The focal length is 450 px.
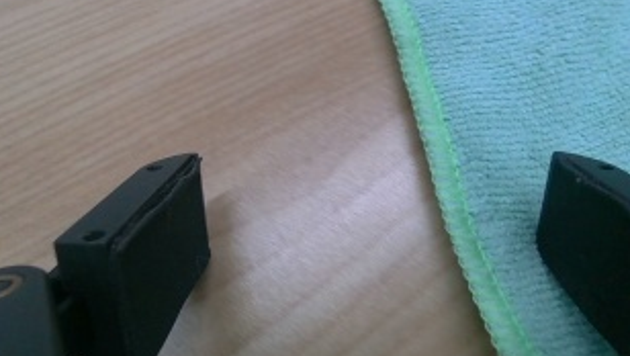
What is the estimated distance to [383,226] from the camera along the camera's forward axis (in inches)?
4.10

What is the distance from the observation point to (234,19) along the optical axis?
0.13 meters

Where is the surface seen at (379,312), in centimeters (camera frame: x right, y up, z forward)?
(1.4, -3.0, 9.7)

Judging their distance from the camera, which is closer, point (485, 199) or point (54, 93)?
point (485, 199)

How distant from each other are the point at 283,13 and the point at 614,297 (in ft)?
0.35

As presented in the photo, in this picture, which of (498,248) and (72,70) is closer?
(498,248)

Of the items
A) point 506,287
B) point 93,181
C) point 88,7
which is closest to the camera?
point 506,287

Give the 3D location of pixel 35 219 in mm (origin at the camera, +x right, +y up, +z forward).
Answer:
(-66, -10, 110)

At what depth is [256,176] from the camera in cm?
11.1

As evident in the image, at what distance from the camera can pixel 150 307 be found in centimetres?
7.2

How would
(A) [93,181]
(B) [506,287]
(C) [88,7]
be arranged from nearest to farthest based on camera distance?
(B) [506,287]
(A) [93,181]
(C) [88,7]

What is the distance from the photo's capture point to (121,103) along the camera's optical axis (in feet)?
0.40

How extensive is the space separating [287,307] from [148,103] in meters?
0.07

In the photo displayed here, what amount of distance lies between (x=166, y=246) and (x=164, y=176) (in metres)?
0.01

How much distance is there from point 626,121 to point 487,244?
0.161 ft

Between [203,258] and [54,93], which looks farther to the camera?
[54,93]

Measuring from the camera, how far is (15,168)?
11.5 cm

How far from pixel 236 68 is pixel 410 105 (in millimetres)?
48

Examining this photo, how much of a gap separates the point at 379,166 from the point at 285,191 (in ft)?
0.08

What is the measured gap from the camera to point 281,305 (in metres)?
0.10

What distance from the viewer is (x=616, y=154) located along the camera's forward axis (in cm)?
9.9

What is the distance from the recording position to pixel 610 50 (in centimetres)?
11.1

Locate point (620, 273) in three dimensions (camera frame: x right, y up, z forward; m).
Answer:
(0.051, -0.016, 0.070)
